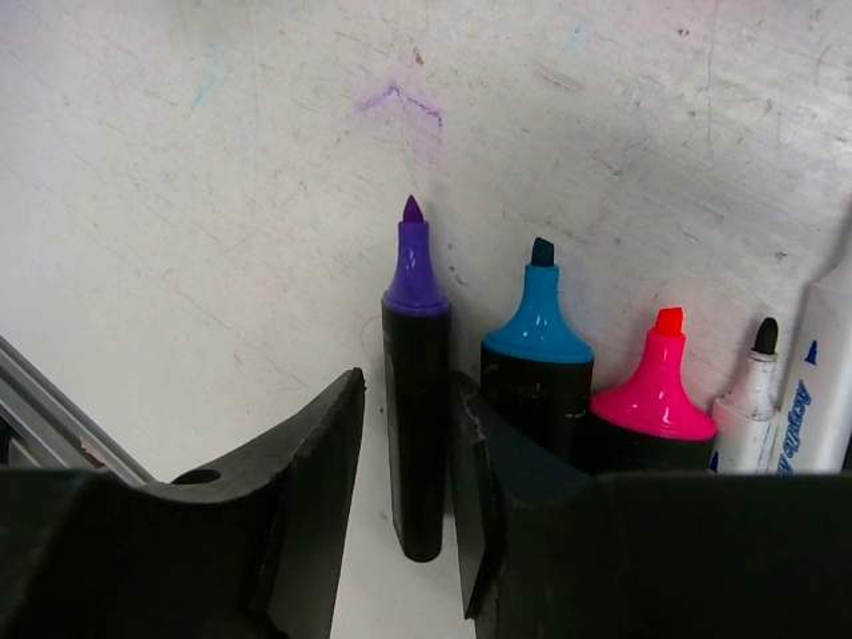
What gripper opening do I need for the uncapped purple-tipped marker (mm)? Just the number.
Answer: 16
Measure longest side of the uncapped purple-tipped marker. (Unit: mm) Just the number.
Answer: 103
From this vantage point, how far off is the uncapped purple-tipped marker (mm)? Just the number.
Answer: 134
